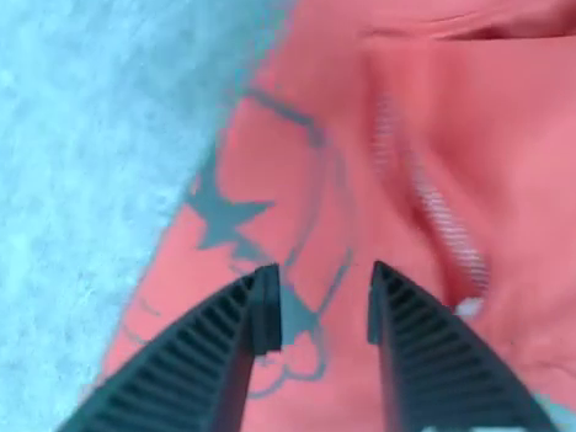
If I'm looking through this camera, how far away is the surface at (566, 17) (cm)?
Estimated at 18.5 cm.
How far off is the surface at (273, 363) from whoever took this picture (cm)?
Somewhere near 22.5 cm.
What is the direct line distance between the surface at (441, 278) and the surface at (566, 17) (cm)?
That's roughly 10.2 cm.
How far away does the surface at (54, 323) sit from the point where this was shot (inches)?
Somewhere near 9.9 in.
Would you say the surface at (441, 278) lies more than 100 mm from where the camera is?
Yes
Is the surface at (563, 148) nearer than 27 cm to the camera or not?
Yes
